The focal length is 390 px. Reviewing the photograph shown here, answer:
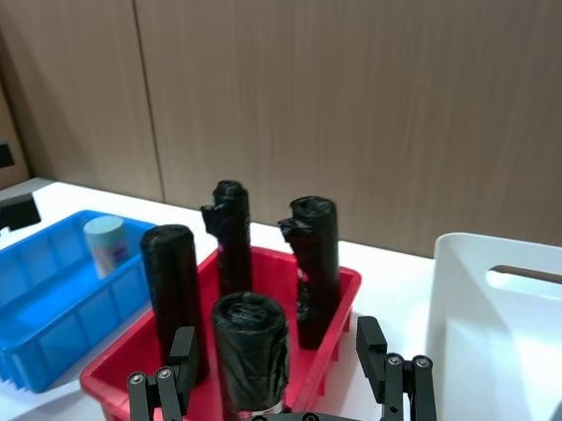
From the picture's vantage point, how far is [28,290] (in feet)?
1.665

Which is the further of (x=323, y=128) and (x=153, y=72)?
(x=153, y=72)

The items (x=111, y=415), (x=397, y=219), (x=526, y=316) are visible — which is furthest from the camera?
(x=397, y=219)

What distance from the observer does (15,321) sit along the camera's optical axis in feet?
1.508

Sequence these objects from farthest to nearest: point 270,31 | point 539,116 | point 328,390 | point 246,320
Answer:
point 270,31, point 539,116, point 328,390, point 246,320

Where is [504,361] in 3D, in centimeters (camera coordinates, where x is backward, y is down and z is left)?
(-41.1, 15.8, -23.2)

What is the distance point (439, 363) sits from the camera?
413 millimetres

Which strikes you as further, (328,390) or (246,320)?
(328,390)

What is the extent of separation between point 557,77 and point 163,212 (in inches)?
24.70

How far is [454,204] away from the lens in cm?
54.7

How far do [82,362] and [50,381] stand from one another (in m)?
0.034

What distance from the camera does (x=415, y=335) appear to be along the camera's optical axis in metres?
0.450

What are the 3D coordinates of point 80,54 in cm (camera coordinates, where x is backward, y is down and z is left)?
(-69.8, -28.7, 36.7)

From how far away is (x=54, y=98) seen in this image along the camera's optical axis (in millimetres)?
771

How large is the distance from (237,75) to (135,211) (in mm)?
332

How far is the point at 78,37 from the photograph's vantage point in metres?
0.684

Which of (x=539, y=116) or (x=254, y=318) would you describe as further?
(x=539, y=116)

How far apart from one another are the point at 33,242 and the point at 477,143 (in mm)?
594

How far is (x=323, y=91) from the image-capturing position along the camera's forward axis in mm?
556

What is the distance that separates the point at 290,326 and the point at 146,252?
20.9 centimetres

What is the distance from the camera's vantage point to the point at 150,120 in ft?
2.299

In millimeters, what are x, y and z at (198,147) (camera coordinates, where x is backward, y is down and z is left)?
(-683, -111, 145)

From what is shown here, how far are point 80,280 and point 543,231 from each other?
62.9 centimetres
